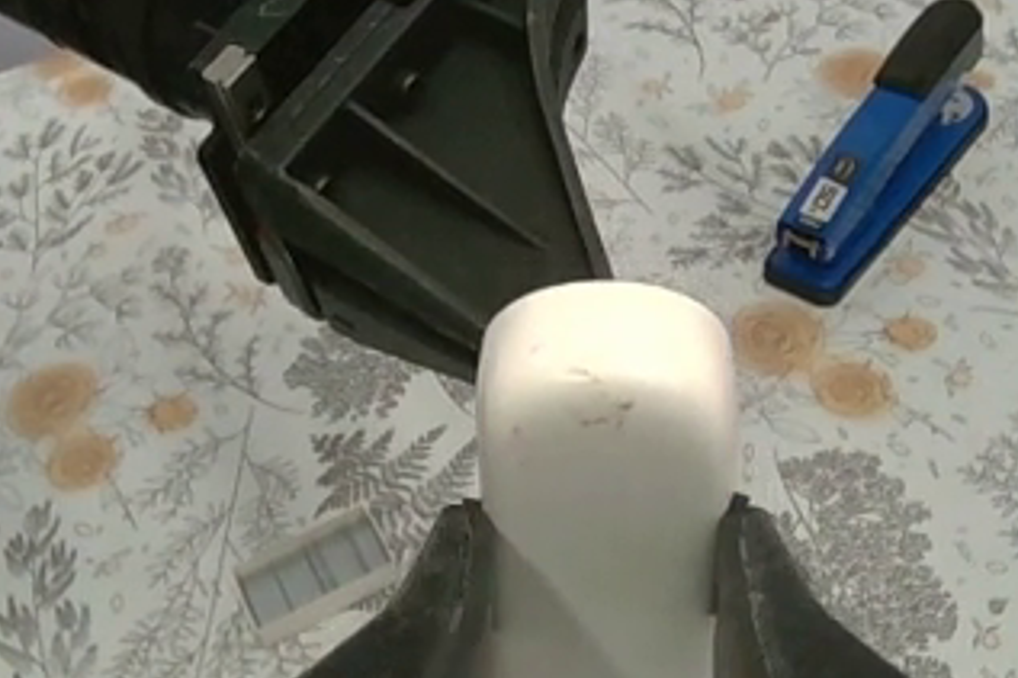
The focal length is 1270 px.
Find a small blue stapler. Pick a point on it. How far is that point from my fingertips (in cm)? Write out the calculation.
Where the fingertips would meet: at (618, 540), depth ~ 14.9 cm
Small blue stapler: at (920, 120), depth ~ 54.0 cm
Forward = object depth - fingertip depth = 54.0 - 14.9 = 39.1 cm
Right of the fingertips ~ 12.5 cm
Down from the fingertips ~ -12.9 cm
Total distance = sqrt(forward**2 + right**2 + down**2) = sqrt(39.1**2 + 12.5**2 + (-12.9)**2) = 43.0 cm
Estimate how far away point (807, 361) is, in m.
0.511
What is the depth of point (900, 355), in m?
0.508
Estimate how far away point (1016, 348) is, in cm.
50.6
